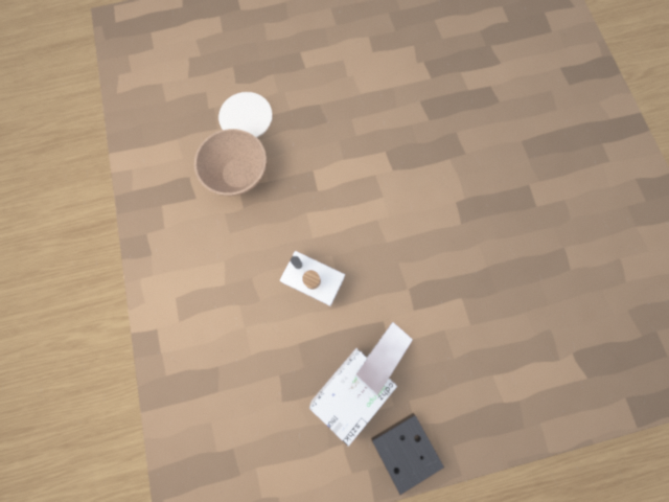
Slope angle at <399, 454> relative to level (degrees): 0
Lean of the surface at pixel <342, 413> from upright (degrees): 90
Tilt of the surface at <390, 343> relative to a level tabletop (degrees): 33
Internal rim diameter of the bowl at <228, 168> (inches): 5
